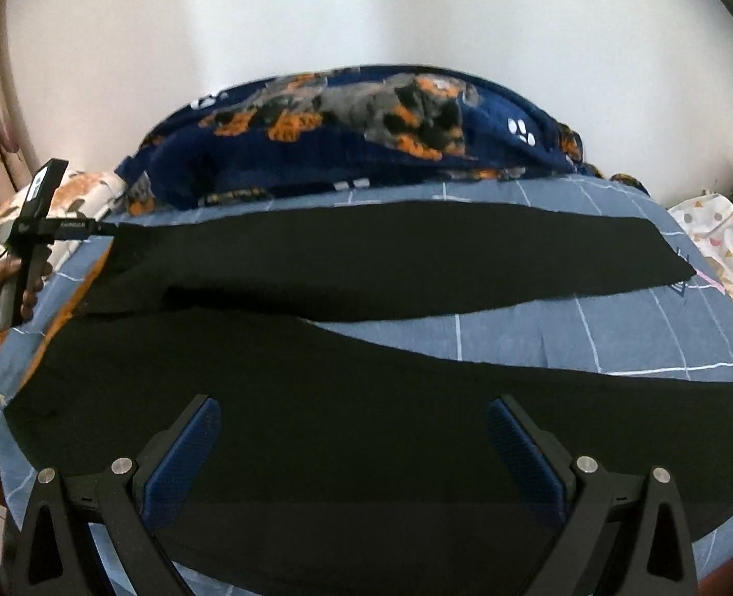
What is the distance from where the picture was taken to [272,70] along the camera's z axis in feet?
1.489

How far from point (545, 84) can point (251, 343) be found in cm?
63.3

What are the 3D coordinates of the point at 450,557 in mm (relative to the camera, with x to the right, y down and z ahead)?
(46, 135, 120)

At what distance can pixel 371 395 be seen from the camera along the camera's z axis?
0.198m

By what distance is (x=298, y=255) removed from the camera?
30.5cm

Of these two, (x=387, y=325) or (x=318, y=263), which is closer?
(x=387, y=325)

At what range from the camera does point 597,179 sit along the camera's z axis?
0.442 meters

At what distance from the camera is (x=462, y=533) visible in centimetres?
13.0

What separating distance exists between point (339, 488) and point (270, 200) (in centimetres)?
38.5

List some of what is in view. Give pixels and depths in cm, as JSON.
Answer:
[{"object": "black pants", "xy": [355, 429], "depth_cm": 18.2}]

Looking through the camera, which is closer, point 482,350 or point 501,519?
point 501,519

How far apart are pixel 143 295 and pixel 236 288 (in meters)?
0.118

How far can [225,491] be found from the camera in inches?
5.97

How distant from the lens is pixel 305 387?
8.01 inches

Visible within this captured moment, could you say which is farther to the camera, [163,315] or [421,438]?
[163,315]

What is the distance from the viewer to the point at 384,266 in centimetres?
29.4

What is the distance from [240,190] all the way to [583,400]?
471 mm

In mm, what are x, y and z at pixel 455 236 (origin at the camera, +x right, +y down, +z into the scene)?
(94, -65, 321)
